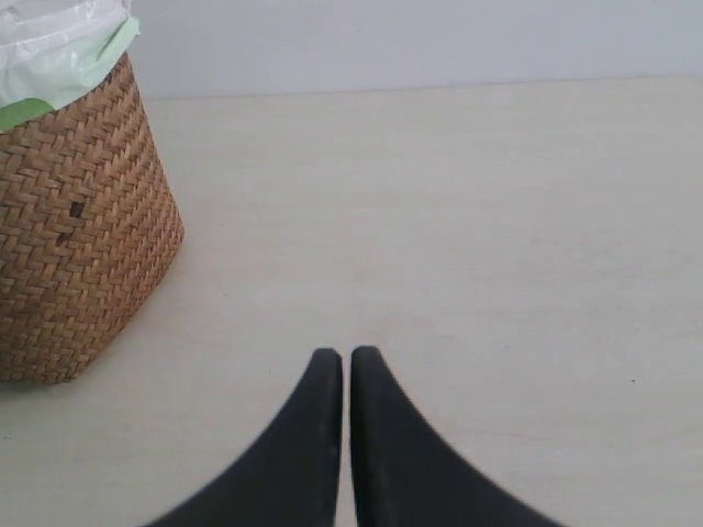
Q1. distance from camera to point (225, 367)? Tell me briefly.
A1. Point (225, 367) sits 33.8 cm from the camera.

Q2. depth from camera for point (24, 367)
Tell me briefly.
A2. In this image, the depth of point (24, 367) is roughly 30.9 cm.

Q3. So which is further, point (231, 490) or point (246, 426)? Tell me briefly.
A3. Looking at point (231, 490) and point (246, 426), the one further back is point (246, 426).

Q4. What is the distance between the camera and point (200, 208)? Tell me briefly.
A4. Relative to the camera, point (200, 208) sits at a depth of 48.0 cm.

